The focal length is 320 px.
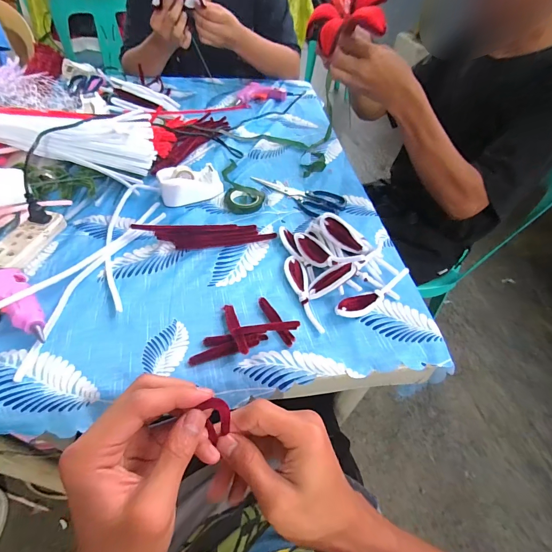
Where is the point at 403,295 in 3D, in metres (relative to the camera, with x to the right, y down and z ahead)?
(0.175, 0.027, 0.442)

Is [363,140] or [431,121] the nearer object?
[431,121]

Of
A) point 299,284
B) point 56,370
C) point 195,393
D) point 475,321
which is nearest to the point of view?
point 195,393

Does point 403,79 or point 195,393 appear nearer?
point 195,393

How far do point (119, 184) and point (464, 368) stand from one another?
3.948 ft

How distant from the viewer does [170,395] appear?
8.53 inches

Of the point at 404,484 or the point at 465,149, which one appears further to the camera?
the point at 404,484

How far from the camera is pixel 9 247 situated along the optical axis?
1.381 ft

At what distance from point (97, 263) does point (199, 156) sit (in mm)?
319

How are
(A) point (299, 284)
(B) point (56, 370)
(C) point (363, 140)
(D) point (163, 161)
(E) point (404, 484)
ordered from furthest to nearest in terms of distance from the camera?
(C) point (363, 140)
(E) point (404, 484)
(D) point (163, 161)
(A) point (299, 284)
(B) point (56, 370)

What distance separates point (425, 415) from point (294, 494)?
0.954 metres

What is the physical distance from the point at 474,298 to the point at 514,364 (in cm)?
30.0

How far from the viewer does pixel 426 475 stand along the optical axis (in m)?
0.915

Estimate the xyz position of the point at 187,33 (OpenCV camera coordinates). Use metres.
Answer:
(-0.194, -0.530, 0.705)

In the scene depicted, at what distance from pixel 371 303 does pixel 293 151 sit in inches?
16.14

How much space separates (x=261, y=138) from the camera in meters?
0.708

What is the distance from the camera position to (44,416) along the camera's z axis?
317 millimetres

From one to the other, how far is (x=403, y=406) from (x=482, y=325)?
486 mm

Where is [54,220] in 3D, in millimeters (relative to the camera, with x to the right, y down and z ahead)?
(-317, -79, 464)

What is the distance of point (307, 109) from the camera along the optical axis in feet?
2.709

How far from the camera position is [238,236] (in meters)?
0.489

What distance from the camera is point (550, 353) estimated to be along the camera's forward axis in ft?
3.877

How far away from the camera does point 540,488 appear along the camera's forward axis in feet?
2.998
